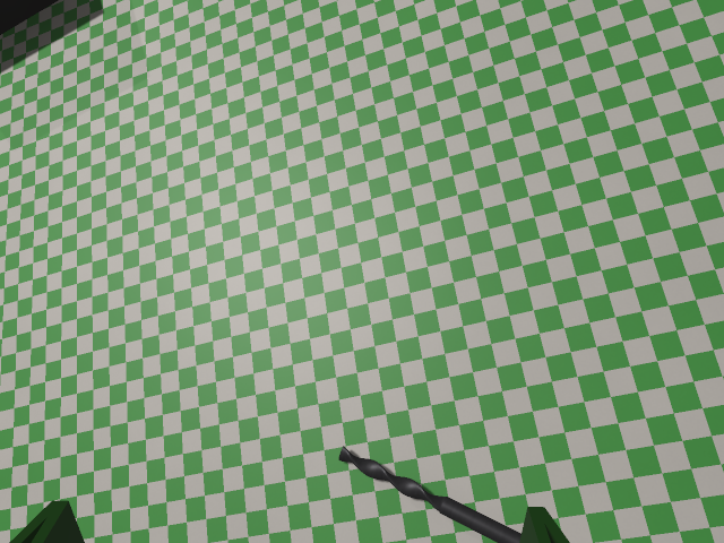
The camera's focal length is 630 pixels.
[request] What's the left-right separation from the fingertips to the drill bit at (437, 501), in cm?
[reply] 3.2 cm to the right
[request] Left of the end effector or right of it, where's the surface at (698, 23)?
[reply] right
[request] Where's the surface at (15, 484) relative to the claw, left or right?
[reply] left
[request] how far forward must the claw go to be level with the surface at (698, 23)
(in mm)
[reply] 174 mm
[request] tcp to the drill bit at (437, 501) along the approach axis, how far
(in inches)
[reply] 2.7 in
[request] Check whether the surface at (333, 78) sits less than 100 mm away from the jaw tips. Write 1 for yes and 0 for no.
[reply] 0
